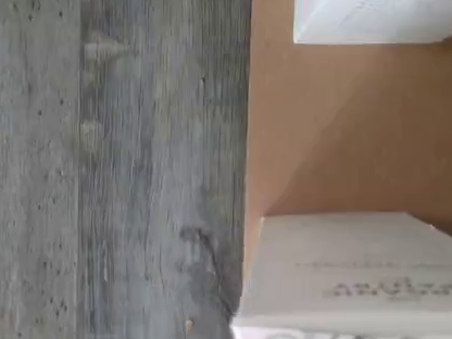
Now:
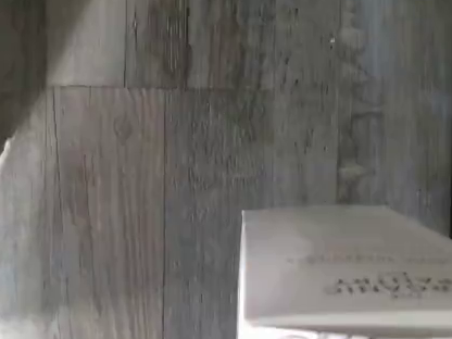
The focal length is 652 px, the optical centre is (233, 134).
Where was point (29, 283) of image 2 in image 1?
out of view
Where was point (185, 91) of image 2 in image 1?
out of view
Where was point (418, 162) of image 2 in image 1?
[201, 35]
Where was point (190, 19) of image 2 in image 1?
out of view
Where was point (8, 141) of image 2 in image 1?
out of view
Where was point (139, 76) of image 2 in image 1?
out of view
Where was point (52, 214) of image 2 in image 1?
out of view
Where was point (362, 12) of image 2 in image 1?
out of view
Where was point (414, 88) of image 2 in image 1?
out of view
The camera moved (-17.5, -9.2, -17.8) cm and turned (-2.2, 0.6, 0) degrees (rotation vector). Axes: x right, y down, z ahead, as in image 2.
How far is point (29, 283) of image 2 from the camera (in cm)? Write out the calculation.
Match in image 1: out of view, so can't triangulate
Depth ≈ 53.5 cm
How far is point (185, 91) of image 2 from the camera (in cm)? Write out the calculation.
Match in image 1: out of view, so can't triangulate
Depth ≈ 53.2 cm
